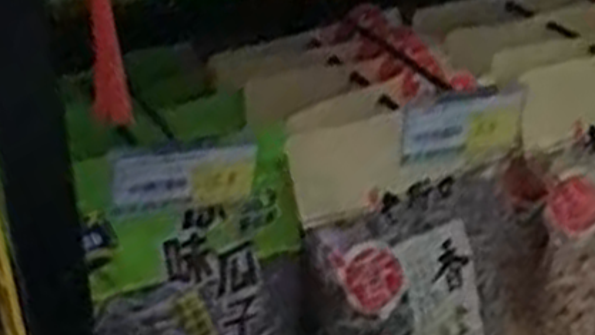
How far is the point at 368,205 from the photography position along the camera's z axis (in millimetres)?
719

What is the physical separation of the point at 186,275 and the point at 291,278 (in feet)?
0.224

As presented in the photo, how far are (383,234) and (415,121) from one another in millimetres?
113

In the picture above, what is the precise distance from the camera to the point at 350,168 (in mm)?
705

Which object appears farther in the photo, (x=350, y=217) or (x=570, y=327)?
(x=570, y=327)

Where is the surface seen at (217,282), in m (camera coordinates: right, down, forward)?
(-0.049, 0.071, 0.701)

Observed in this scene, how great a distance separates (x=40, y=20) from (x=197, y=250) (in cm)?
23.6

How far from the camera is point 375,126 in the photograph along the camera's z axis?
0.704 metres

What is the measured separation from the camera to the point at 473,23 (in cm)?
82.8

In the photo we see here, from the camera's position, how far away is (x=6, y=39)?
19.38 inches

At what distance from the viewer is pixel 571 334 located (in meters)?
0.826

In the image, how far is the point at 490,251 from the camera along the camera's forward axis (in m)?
0.761

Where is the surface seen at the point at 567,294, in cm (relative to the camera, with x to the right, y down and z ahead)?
(19.4, 9.1, 81.2)

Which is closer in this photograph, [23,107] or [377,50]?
[23,107]

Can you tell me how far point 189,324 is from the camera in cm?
69.6

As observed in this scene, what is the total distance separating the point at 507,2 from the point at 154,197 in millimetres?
366

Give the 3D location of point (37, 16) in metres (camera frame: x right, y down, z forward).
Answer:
(-0.112, -0.065, 0.492)

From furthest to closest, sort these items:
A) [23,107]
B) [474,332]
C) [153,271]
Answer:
[474,332] → [153,271] → [23,107]

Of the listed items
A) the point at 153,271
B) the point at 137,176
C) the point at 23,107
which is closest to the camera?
the point at 23,107

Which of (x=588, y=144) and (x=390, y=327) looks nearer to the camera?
(x=390, y=327)

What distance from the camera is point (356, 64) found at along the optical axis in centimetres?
79.3

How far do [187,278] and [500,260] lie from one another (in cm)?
21.9

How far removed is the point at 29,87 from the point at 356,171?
0.810 ft
